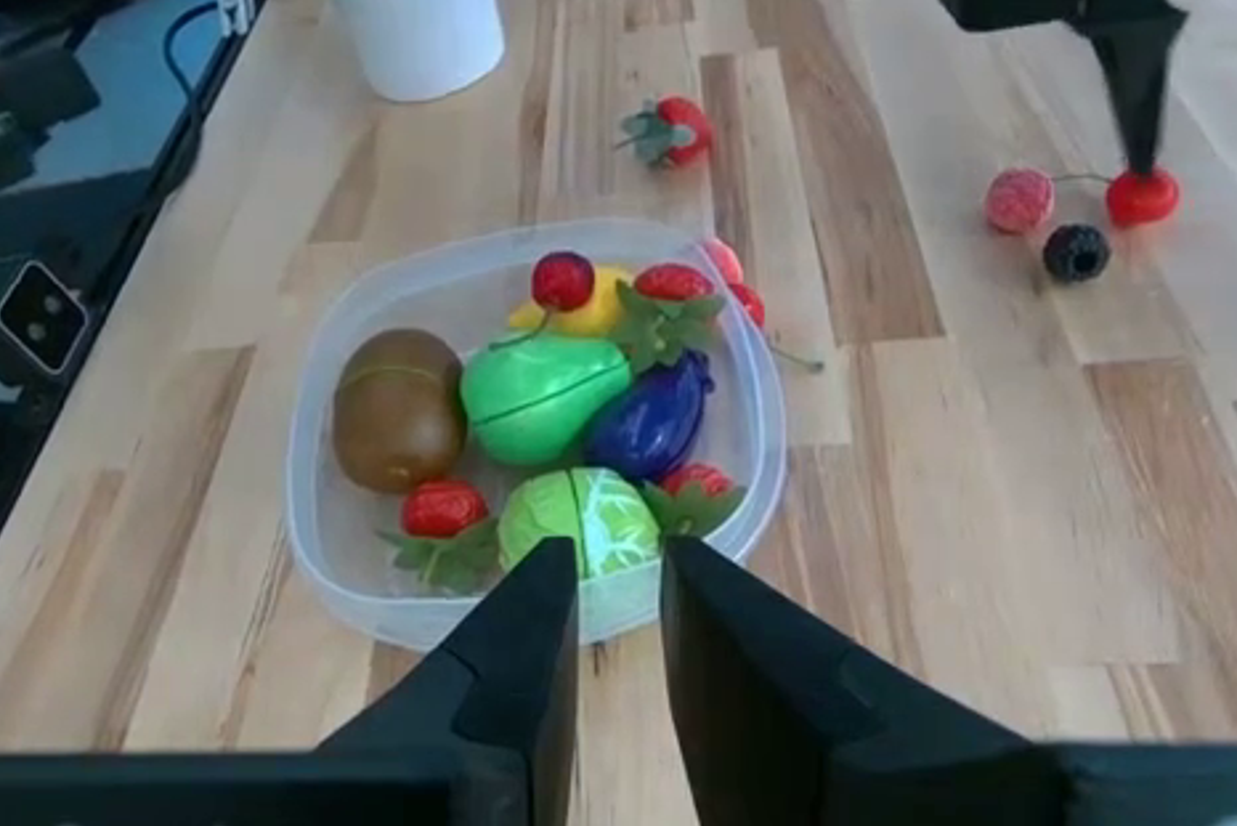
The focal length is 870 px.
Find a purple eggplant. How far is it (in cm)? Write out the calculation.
Location: (646, 426)
Endpoints: (629, 389), (686, 455)
Size in the image = √((686 - 629)² + (455 - 389)²) = 87 px
Actual size ≈ 3.0 cm
Depth = focal length · actual size / size in the image = 870 · 3.0 / 87 = 30.0 cm
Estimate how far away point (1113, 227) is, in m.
0.365
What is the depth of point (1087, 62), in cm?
43.4
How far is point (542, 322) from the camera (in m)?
0.323
